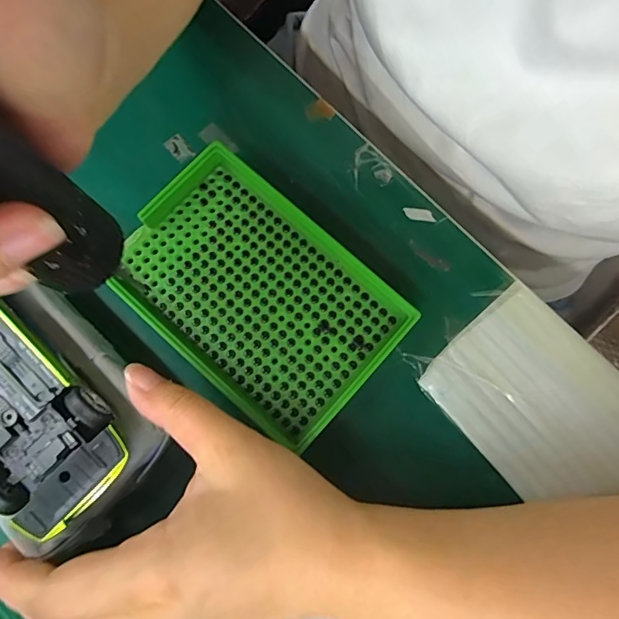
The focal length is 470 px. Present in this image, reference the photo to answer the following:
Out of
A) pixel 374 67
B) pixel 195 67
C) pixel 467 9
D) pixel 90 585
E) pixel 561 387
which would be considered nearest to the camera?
pixel 90 585

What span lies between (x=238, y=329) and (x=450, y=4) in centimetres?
18.6

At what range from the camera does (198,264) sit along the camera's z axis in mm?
242

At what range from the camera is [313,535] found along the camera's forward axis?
6.97 inches

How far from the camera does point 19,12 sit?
104mm

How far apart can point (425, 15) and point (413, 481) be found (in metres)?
0.230

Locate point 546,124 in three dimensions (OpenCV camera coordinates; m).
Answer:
(0.111, -0.087, 0.221)

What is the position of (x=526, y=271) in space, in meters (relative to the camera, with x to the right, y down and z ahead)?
(0.184, -0.032, 0.402)

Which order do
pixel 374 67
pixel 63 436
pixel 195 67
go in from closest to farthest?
pixel 63 436, pixel 195 67, pixel 374 67

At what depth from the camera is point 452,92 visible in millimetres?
248

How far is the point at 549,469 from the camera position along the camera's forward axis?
230mm

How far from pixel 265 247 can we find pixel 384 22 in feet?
0.438

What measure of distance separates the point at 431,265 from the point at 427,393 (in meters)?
0.069

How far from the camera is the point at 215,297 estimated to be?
9.39 inches

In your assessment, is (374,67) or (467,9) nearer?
(467,9)

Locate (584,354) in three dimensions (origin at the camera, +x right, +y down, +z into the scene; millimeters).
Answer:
(146, 24, 251)

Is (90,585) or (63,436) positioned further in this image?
(63,436)

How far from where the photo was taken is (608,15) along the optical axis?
0.613ft

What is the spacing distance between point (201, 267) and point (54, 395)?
0.089 m

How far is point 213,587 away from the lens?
0.541 feet

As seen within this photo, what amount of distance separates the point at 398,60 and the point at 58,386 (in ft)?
0.768

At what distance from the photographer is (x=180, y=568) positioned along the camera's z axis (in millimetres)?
162
